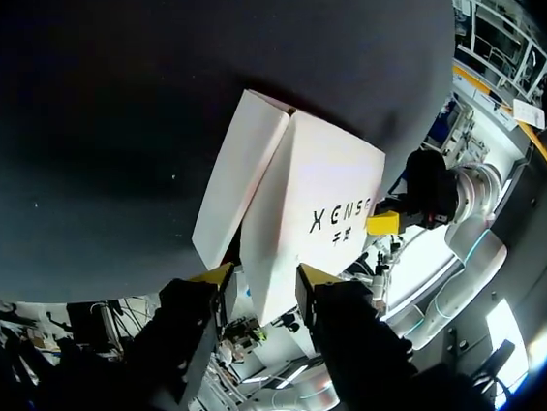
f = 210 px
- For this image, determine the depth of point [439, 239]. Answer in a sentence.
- In camera coordinates, point [439, 239] has a depth of 338.6 cm.
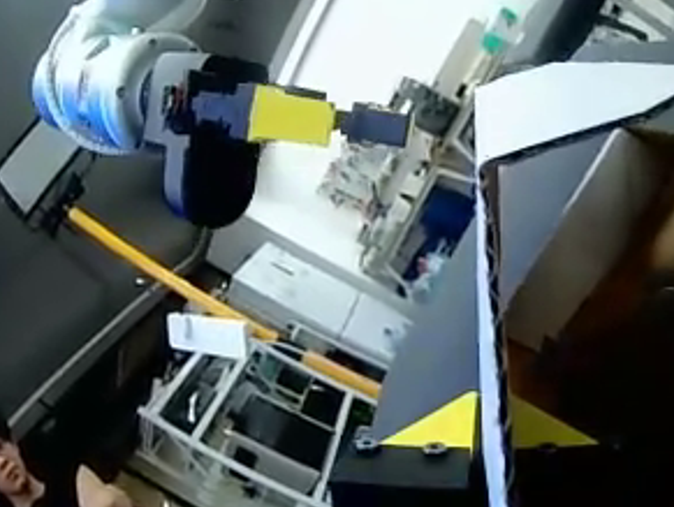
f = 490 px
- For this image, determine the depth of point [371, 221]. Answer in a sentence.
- In camera coordinates, point [371, 221] has a depth of 521.9 cm.
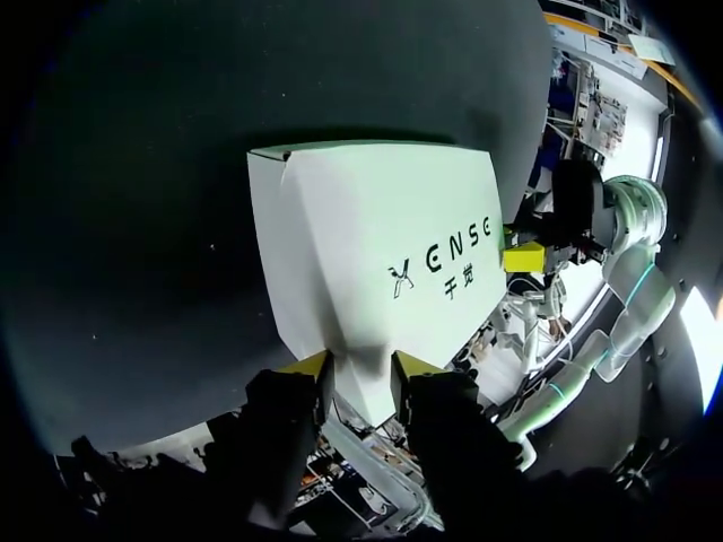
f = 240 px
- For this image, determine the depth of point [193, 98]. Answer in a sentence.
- In camera coordinates, point [193, 98] has a depth of 6.3 cm.
